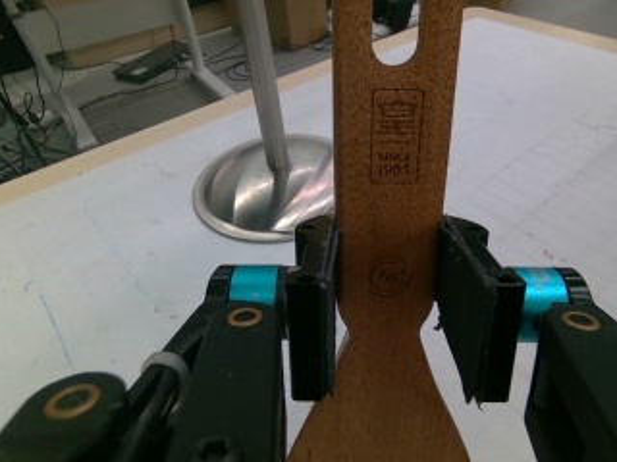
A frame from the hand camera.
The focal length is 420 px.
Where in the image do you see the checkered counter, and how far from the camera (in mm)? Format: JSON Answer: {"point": null, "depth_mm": null}
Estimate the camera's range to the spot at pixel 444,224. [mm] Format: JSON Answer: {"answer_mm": 96}
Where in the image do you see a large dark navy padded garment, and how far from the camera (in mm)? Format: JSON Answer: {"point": null, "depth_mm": null}
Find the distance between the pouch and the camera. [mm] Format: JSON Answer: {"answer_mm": null}
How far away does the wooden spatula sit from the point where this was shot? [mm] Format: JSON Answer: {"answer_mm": 95}
